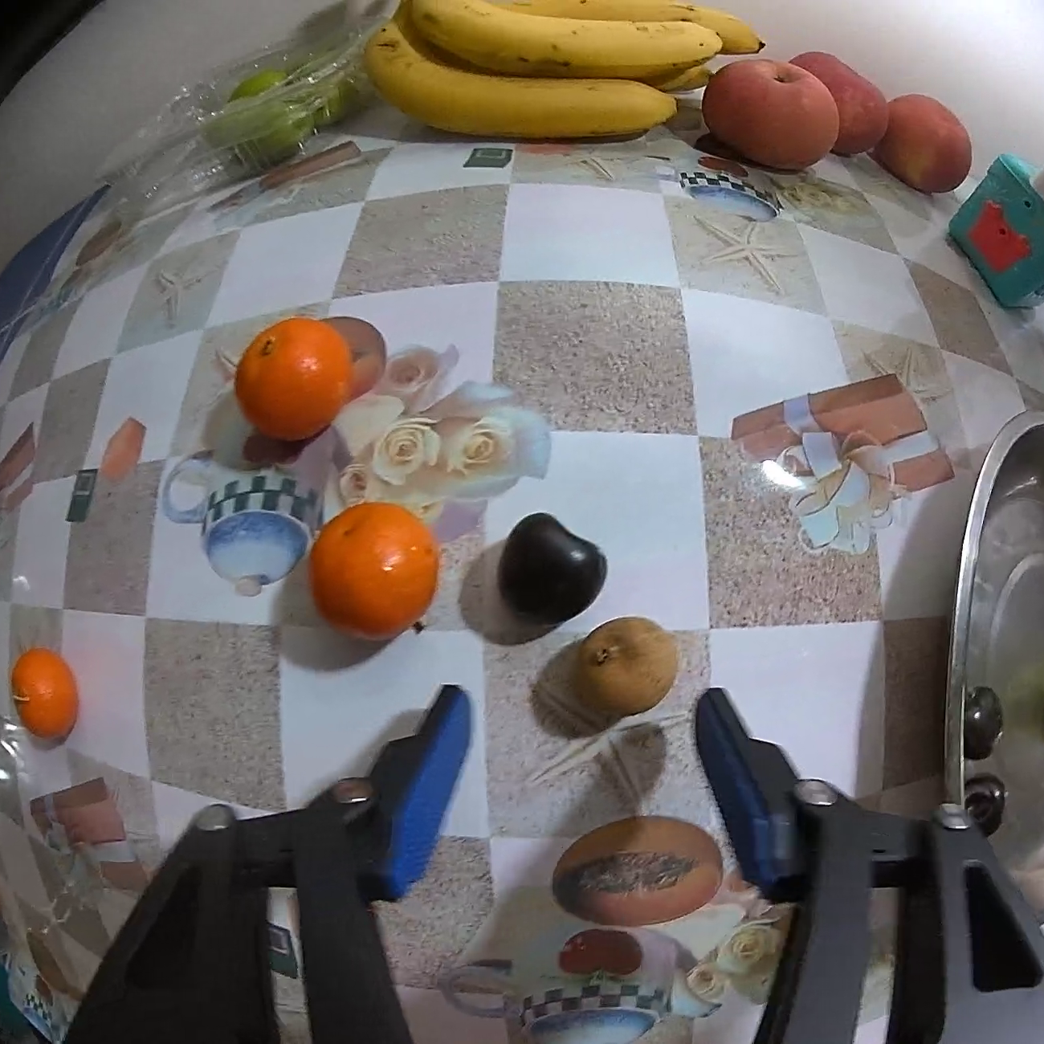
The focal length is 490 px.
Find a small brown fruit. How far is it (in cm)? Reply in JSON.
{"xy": [630, 661], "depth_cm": 11.7}
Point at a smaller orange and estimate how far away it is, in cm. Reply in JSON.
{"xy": [295, 375], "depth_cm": 11.8}
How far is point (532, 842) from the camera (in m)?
0.13
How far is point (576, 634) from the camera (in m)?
0.14
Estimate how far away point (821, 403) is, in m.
0.16
